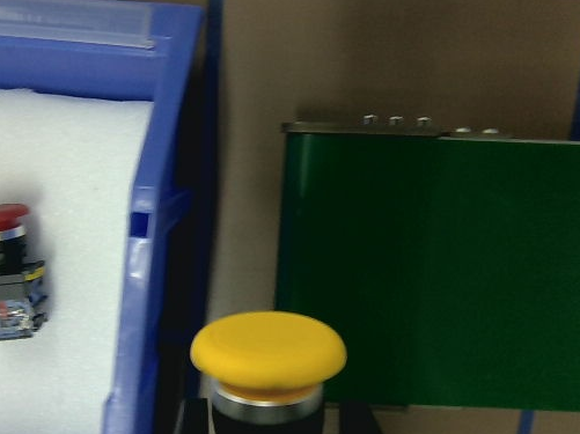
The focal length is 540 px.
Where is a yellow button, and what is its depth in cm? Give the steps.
Location: (264, 354)
Edge pixels: (191, 355), (345, 355)
Apparent size = 345 - 191 = 154 px
True size ~ 4.2 cm
Distance from the camera = focal length * true size / apparent size = 540 * 4.2 / 154 = 14.7 cm
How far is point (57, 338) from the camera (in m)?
0.349
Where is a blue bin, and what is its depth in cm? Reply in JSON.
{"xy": [66, 45], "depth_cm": 28.2}
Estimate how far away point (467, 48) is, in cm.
34.1
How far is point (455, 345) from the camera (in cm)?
30.3
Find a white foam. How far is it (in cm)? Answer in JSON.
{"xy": [9, 410], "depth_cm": 35.7}
